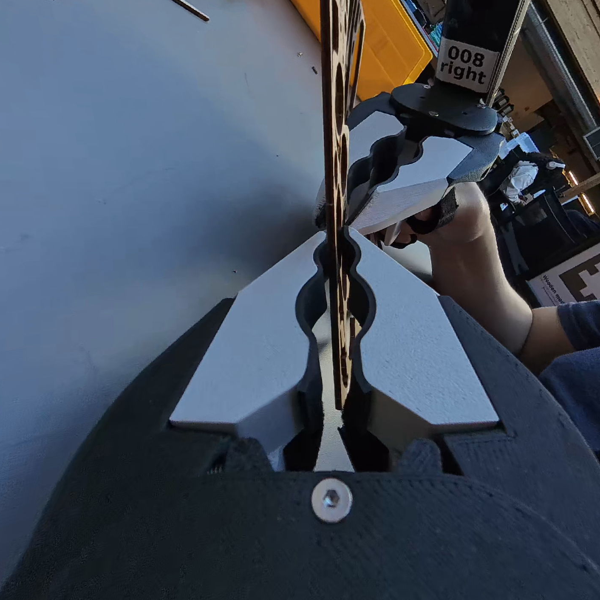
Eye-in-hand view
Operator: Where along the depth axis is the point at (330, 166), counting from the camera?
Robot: ~107 mm
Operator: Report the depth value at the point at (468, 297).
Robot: ~345 mm
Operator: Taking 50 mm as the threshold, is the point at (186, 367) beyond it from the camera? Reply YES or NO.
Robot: YES
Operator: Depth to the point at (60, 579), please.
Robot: ~52 mm
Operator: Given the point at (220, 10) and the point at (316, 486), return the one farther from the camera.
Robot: The point at (220, 10)
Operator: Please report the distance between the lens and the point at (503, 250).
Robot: ~2357 mm
